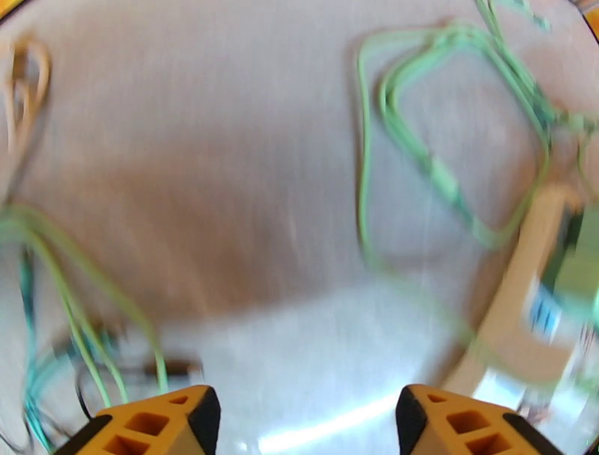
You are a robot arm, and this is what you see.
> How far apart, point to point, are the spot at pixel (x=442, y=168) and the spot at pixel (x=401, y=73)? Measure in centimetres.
about 5.9 cm
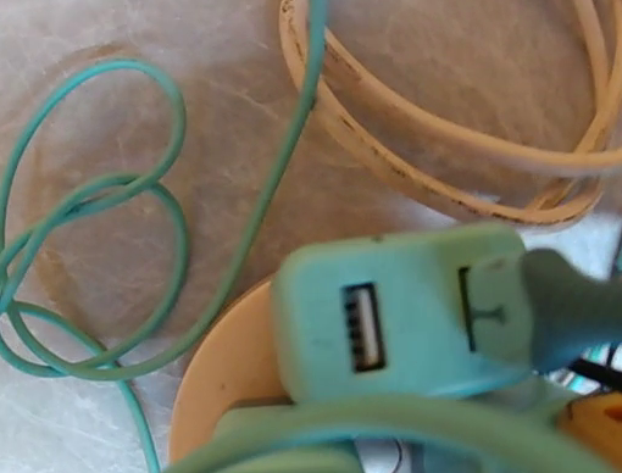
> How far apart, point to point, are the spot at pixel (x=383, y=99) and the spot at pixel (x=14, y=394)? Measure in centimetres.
about 15.1 cm
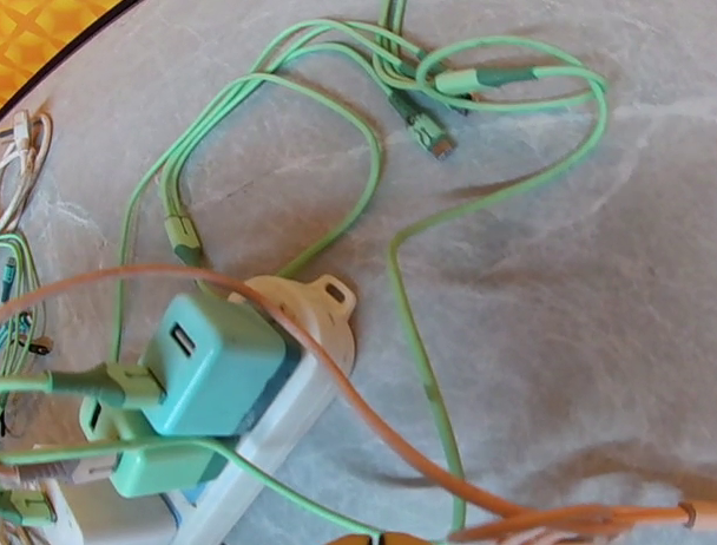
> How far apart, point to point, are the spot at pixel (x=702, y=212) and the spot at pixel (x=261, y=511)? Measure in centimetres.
about 21.4 cm
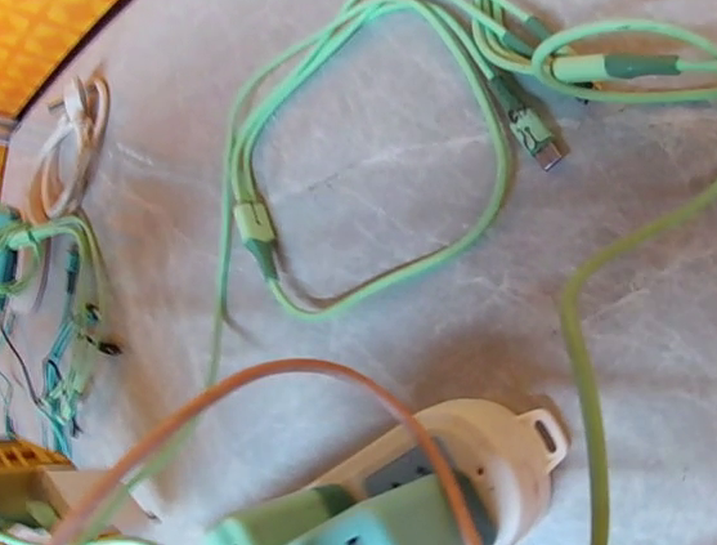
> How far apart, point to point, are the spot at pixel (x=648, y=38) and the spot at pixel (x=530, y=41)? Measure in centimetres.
about 4.4 cm
